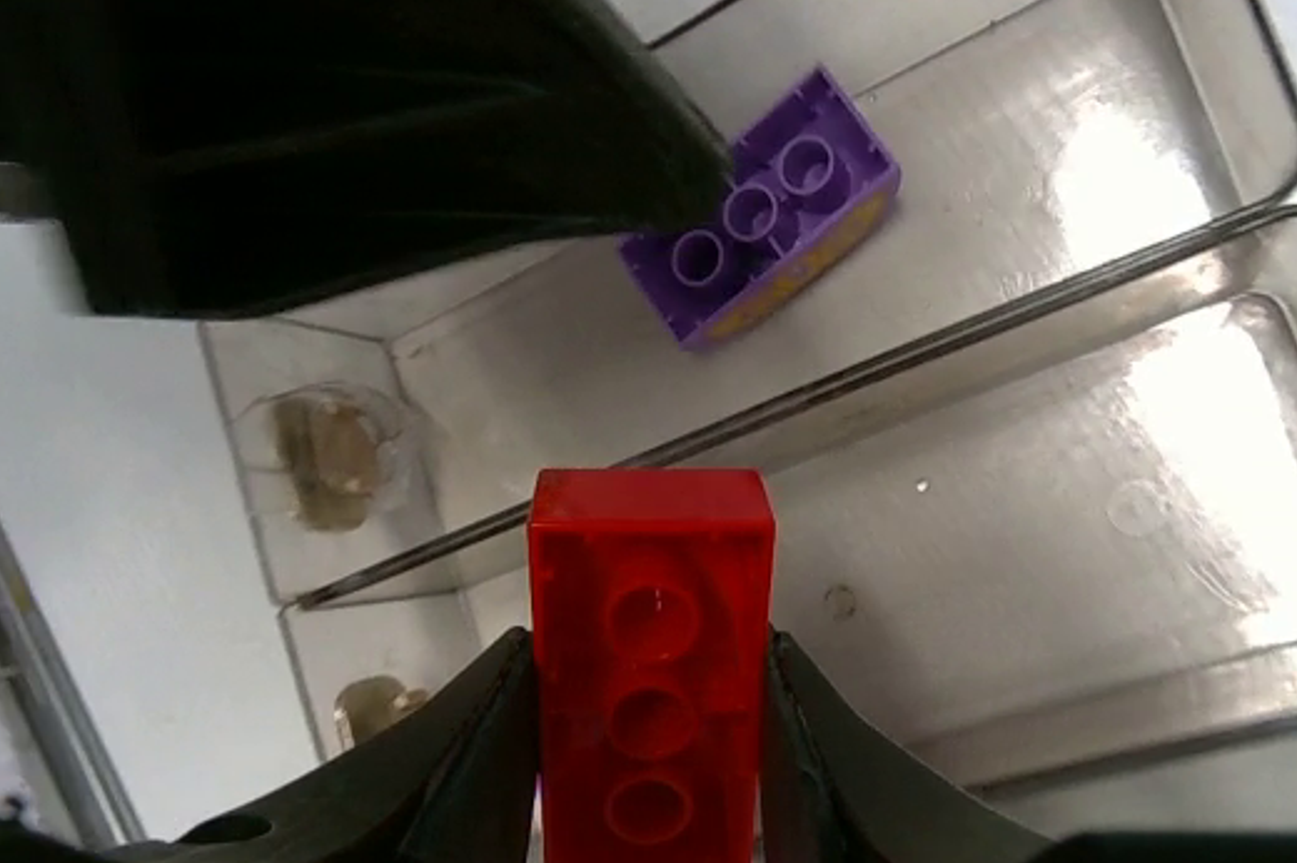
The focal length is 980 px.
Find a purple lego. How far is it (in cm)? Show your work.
Location: (811, 170)
Endpoints: (662, 312), (868, 127)
Apparent size = √((868 - 662)² + (312 - 127)²) = 277 px
True size ≈ 6.1 cm
Distance from the camera = focal length · true size / apparent size = 980 · 6.1 / 277 = 21.6 cm
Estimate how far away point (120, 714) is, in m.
0.35
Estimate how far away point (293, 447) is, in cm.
24.8
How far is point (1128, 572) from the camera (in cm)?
21.8
